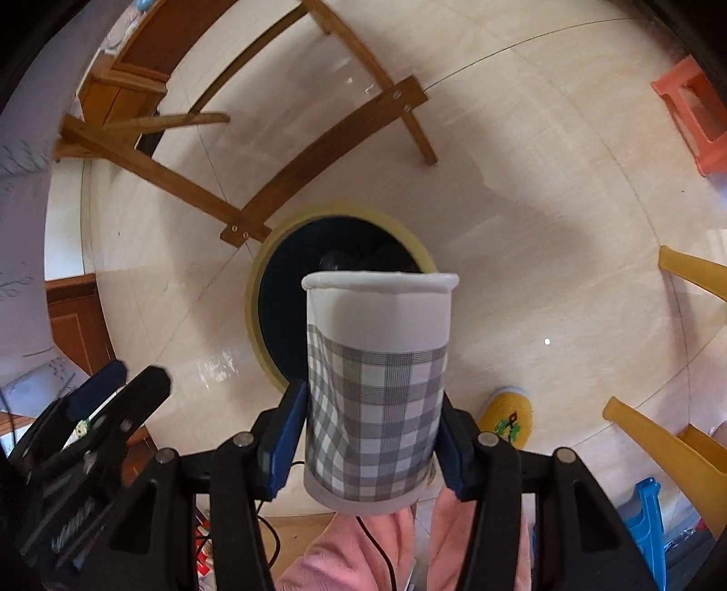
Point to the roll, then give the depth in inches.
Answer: I don't see any roll in this image.
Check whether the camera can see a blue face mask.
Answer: No
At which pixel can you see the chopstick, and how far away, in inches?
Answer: This image doesn't seem to have a chopstick in it.
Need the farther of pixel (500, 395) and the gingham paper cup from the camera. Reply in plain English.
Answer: Pixel (500, 395), it's more distant.
